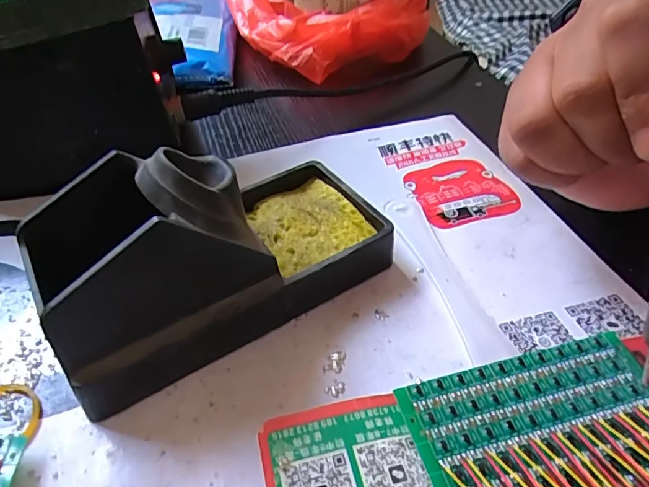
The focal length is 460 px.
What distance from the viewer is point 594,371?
18.2 cm

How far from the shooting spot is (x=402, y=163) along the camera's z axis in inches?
11.58

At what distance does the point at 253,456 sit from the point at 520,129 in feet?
0.503

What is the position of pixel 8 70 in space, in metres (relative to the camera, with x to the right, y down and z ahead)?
(-0.164, -0.090, 0.228)

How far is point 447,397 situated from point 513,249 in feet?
0.330

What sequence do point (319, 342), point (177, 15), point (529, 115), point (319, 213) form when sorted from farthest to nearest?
point (177, 15) > point (319, 213) > point (319, 342) > point (529, 115)

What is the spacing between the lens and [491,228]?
0.253 metres

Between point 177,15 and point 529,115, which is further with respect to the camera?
point 177,15

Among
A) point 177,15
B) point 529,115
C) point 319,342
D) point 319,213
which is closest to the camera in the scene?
point 529,115

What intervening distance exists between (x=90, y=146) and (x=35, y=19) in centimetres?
7.2

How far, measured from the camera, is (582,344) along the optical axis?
190 millimetres

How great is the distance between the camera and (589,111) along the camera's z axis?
16.2 cm

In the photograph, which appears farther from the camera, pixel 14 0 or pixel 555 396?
pixel 14 0

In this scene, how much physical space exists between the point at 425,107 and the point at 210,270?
10.95 inches

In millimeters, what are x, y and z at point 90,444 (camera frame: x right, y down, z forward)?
(-89, 76, 168)

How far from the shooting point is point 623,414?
0.565 ft

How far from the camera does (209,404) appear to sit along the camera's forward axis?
0.590ft

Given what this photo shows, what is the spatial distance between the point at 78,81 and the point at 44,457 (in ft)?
0.617

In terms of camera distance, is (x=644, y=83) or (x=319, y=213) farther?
(x=319, y=213)

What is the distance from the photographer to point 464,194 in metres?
0.271

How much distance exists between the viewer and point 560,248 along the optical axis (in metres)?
0.243

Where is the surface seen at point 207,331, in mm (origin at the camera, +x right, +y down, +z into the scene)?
(-48, 35, 183)

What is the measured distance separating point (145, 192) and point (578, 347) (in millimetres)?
175
